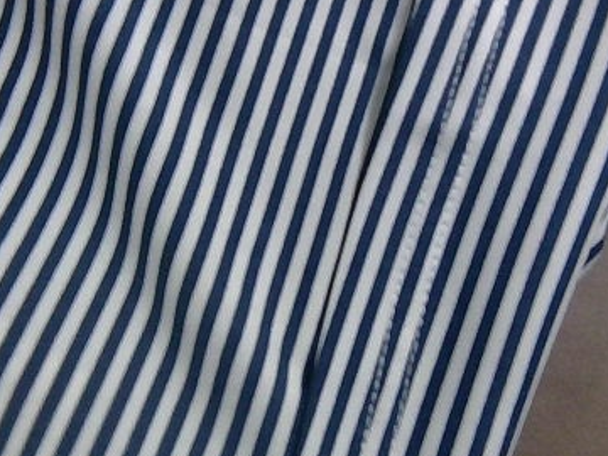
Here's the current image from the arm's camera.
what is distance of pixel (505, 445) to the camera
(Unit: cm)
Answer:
16.7 cm or so.
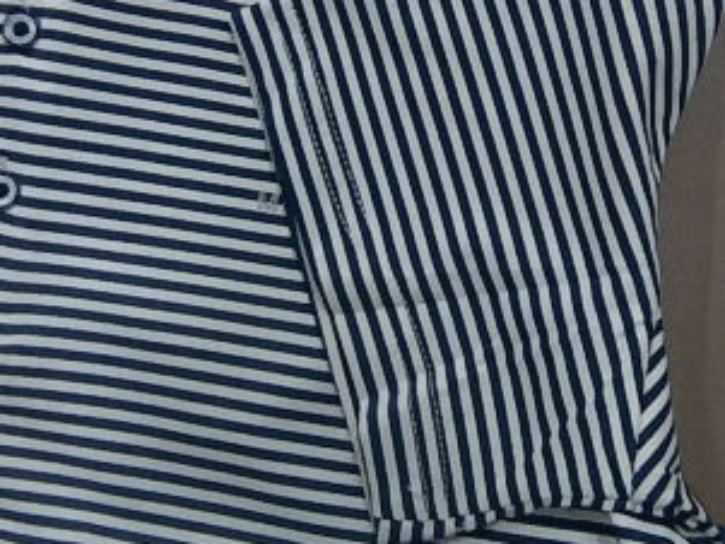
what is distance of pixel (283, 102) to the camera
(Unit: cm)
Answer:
33.8 cm or so.
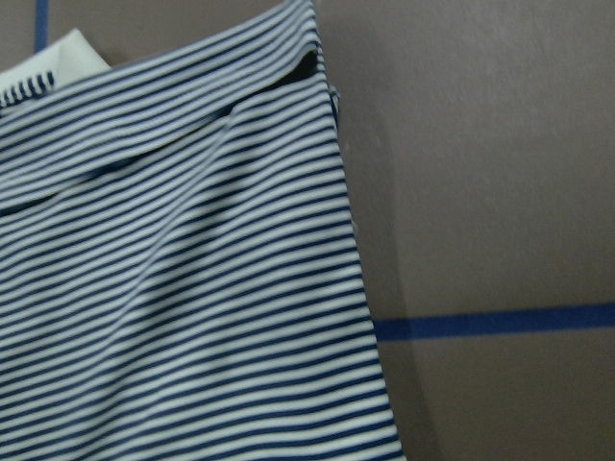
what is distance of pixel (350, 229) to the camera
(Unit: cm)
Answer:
20.7 cm or so.
